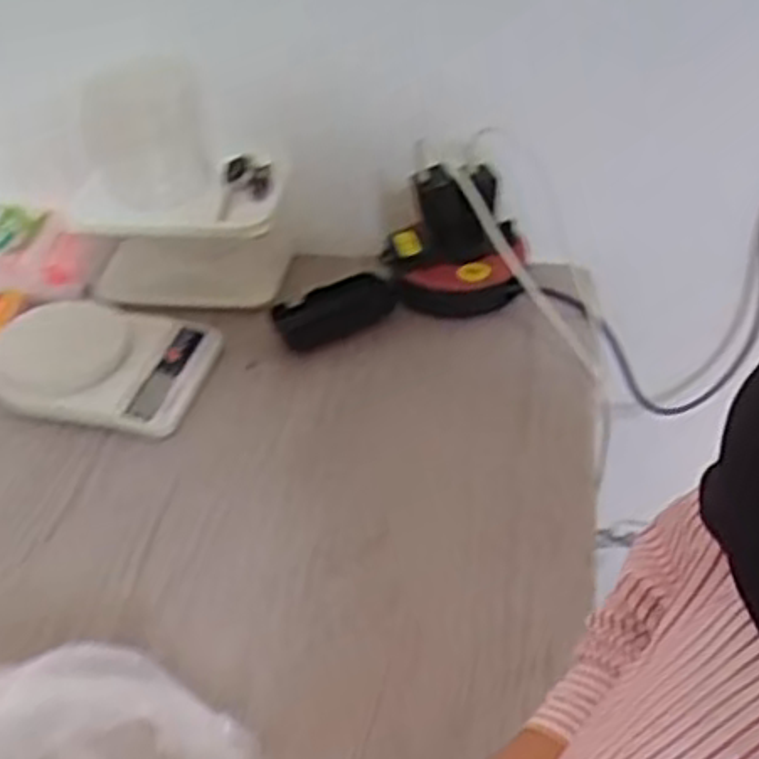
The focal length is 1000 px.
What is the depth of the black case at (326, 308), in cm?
88.2
